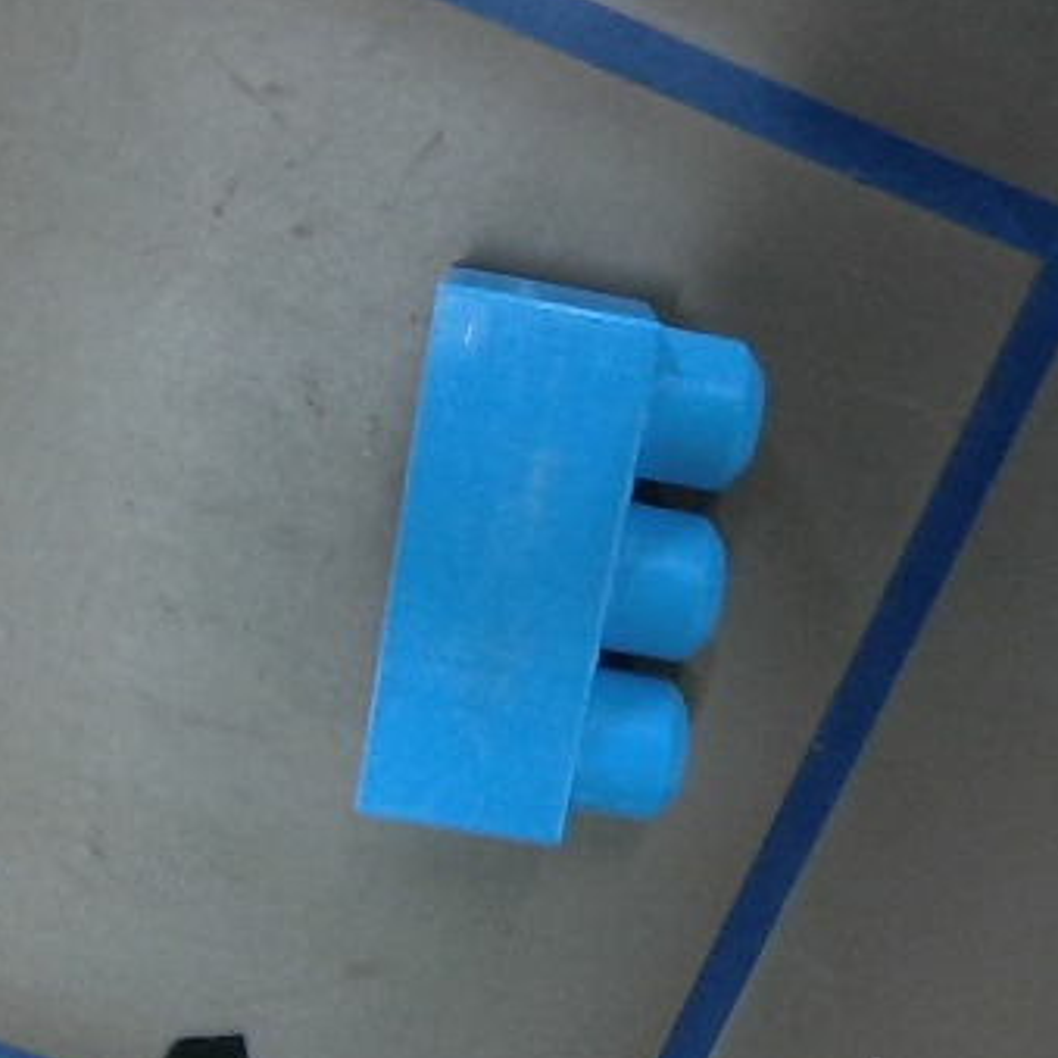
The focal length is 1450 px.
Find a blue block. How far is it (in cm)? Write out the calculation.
Location: (560, 397)
Endpoints: (519, 836), (608, 298)
Size in the image = sqrt((608 - 519)**2 + (836 - 298)**2) = 545 px
Real size ~ 9.7 cm
Depth = focal length * real size / size in the image = 1450 * 9.7 / 545 = 25.8 cm
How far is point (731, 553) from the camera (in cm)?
27.9
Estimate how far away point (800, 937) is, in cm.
30.2
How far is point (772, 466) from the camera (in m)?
0.274
